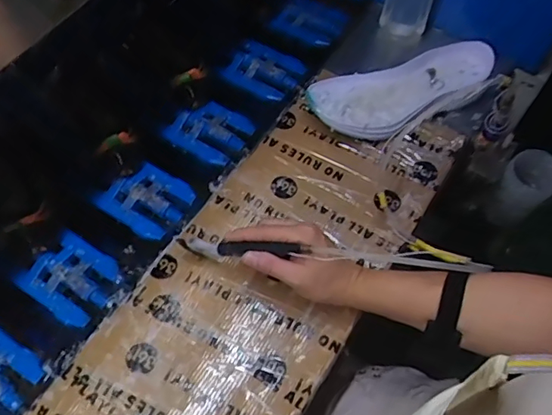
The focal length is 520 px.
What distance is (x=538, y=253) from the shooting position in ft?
3.494

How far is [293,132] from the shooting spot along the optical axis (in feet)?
2.387

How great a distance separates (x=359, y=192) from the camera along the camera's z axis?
683 mm

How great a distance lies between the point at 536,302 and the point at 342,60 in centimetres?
53.9

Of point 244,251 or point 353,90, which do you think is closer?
point 244,251

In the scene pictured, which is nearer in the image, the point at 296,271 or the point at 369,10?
the point at 296,271

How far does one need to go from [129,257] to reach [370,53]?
0.508m

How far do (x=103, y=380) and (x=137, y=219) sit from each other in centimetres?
22.3

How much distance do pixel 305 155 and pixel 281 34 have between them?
299 millimetres

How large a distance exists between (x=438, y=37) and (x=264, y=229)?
19.82 inches

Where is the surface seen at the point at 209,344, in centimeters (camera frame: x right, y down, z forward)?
(-7.4, 15.3, 57.9)

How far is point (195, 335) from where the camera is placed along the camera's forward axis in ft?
1.918

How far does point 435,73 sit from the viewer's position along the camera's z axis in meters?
0.748

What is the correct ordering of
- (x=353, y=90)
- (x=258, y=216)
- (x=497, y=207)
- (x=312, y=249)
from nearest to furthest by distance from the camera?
(x=312, y=249) → (x=258, y=216) → (x=353, y=90) → (x=497, y=207)

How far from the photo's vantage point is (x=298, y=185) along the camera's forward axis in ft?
2.240

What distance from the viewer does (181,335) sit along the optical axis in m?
0.583

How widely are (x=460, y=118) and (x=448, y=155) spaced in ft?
0.225

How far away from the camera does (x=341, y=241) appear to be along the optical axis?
2.137 ft

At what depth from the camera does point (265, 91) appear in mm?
827

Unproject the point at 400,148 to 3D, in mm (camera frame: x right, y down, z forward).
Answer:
(169, -81, 706)

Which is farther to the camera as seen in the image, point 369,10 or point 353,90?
point 369,10

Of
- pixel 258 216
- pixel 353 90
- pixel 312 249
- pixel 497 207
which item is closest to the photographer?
pixel 312 249

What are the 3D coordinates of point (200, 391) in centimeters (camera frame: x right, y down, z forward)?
(-8.1, 19.6, 55.5)
